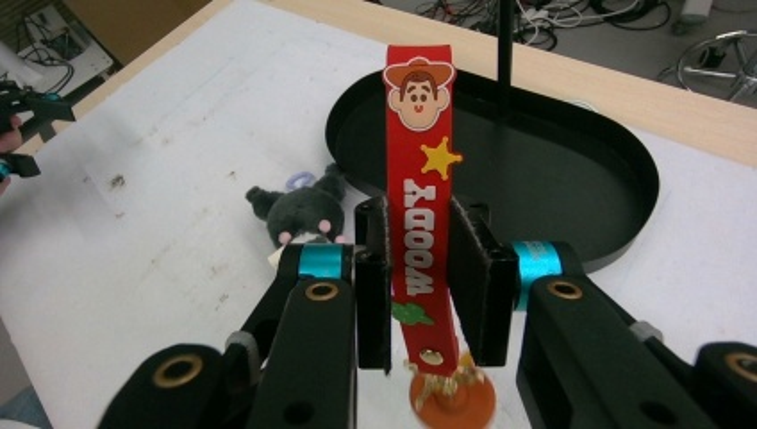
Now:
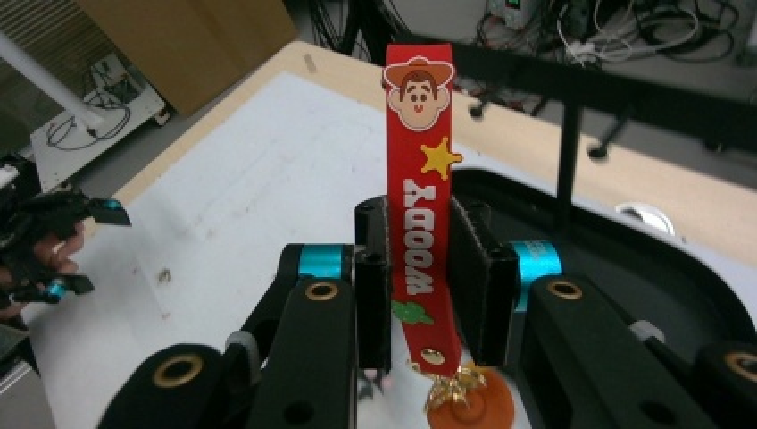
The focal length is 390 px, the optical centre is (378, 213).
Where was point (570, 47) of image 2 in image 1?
[526, 13]
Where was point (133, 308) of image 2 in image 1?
[83, 212]
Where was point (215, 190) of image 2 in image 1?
[170, 104]
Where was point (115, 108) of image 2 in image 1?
[55, 64]
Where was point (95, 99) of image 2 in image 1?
[32, 54]
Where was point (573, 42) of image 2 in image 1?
[529, 8]
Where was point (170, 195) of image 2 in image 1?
[122, 111]
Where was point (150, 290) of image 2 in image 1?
[101, 195]
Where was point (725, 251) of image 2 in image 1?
[643, 131]
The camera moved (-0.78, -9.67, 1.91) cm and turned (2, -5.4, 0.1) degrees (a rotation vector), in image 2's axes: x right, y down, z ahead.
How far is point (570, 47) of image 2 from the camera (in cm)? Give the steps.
In image 1: (526, 13)
Lens distortion: small
Corrected for the turn = (526, 13) rotated by (-2, 5.4, -0.1) degrees = (566, 22)
Parallax in y = 22 - 47 = -25 px
Pixels from centre = 22 - 213 = -191 px
Depth = (focal length * move down - pixels from centre * move ahead) / parallax = (390 * (-9.67) - (-191) * 1.91) / (-25) = (-3771.3 - (-364.81)) / (-25) = -3406.49 / (-25) = 136.3 cm
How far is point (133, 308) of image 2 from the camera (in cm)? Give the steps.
In image 1: (83, 212)
Lens distortion: small
Corrected for the turn = (83, 212) rotated by (-2, 5.4, -0.1) degrees = (137, 226)
Parallax in y = 226 - 308 = -82 px
Pixels from centre = 226 - 213 = 13 px
Depth = (focal length * move down - pixels from centre * move ahead) / parallax = (390 * (-9.67) - 13 * 1.91) / (-82) = (-3771.3 - 24.83) / (-82) = -3796.13 / (-82) = 46.3 cm
